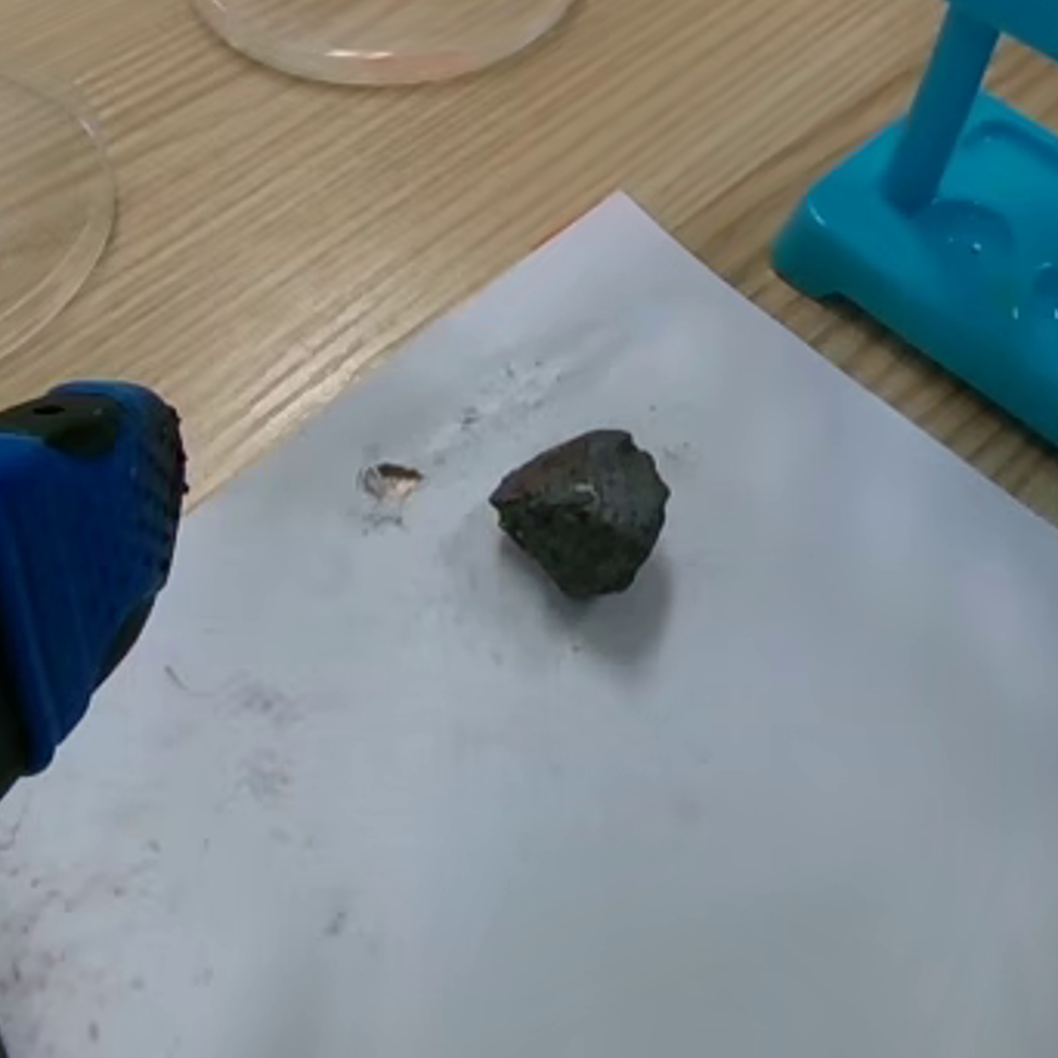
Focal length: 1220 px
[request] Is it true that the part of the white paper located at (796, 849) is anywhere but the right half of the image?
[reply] no
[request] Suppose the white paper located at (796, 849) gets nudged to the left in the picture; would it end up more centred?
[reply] yes
